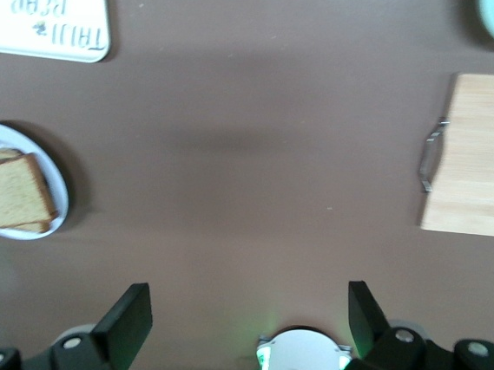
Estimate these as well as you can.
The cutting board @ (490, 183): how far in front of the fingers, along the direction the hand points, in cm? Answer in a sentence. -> Along the gripper's pointing direction, the cutting board @ (490, 183) lies ahead of the fingertips by 31.2 centimeters.
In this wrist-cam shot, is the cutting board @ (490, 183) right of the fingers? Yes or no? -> Yes.
